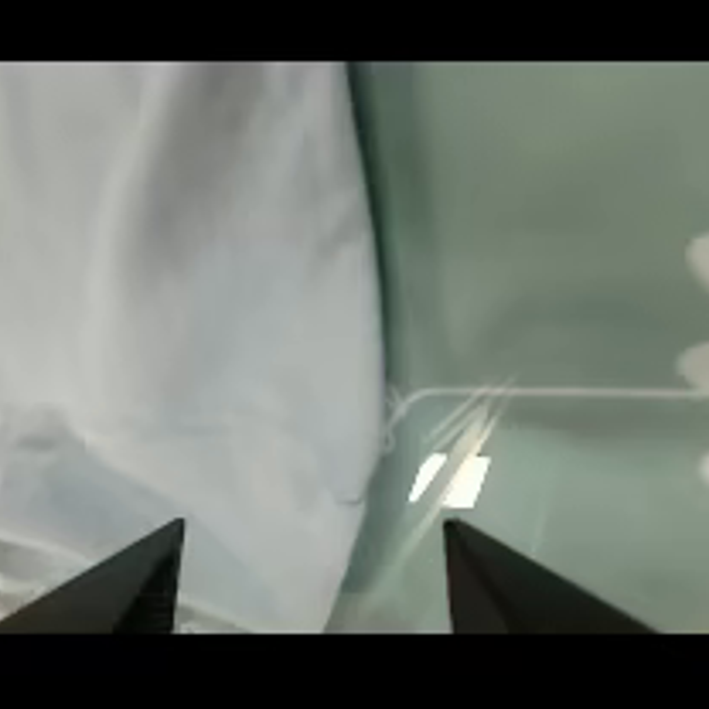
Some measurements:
For this image, is the camera closer to the surface at (x=662, y=131) or not, when compared with the surface at (x=264, y=369)?
Yes.
At what distance from the camera does the surface at (x=59, y=192) appear?
24.6 cm from the camera.
Is the surface at (x=393, y=441) set back farther from the camera than the surface at (x=635, y=240)?
Yes.
Depth of the surface at (x=458, y=305) from the viewer?
It's about 18.0 cm away.
How far does the surface at (x=427, y=240) sit from the surface at (x=59, y=192)?
Around 13.3 cm.
How far back from the lens is the surface at (x=427, y=240)?
That's 17.7 cm.
What's the distance between the surface at (x=635, y=240) and the surface at (x=393, y=441)?
Just about 8.6 cm.
